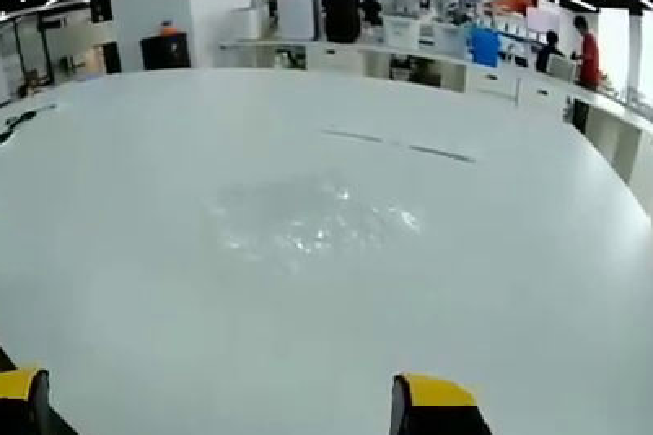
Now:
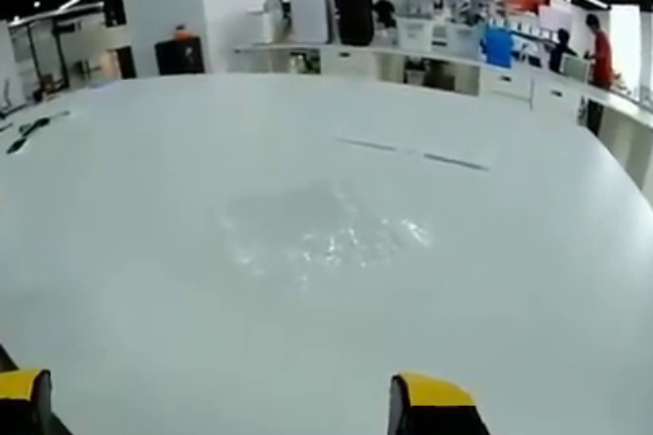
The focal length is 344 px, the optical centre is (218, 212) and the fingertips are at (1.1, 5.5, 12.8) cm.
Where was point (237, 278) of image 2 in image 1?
[227, 270]
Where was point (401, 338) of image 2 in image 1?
[392, 328]
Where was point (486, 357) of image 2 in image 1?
[477, 348]
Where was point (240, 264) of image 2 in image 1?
[230, 251]
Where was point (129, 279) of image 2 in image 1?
[119, 268]
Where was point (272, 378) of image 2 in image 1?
[266, 368]
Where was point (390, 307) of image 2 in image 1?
[381, 296]
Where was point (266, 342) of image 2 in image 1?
[259, 331]
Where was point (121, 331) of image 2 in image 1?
[112, 321]
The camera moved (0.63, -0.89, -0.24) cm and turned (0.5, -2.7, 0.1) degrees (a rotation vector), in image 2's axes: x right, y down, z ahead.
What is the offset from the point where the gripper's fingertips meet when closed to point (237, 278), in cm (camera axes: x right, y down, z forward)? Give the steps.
Match in image 1: (227, 270)
Lens distortion: small
Without the rotation = (227, 270) rotated by (-0.5, 2.7, -0.1) degrees = (243, 273)
Parallax in x = 243 - 237 = 6 px, too small to triangulate
Estimated depth ~ 31.5 cm
Right of the camera ~ 1.8 cm
Down from the camera ~ 6.2 cm
Offset = (right, down, depth) - fingertips = (1.8, 6.2, 31.5) - (1.1, 5.5, 12.8) = (0.7, 0.7, 18.7) cm
Between the fingers? no
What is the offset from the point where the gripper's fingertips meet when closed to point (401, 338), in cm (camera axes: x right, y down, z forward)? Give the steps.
Match in image 1: (392, 328)
Lens distortion: too large to triangulate
Estimated depth ~ 22.7 cm
Right of the camera ~ 14.2 cm
Down from the camera ~ 9.8 cm
Offset = (right, down, depth) - fingertips = (14.2, 9.8, 22.7) - (1.1, 5.5, 12.8) = (13.1, 4.3, 9.9) cm
Between the fingers? no
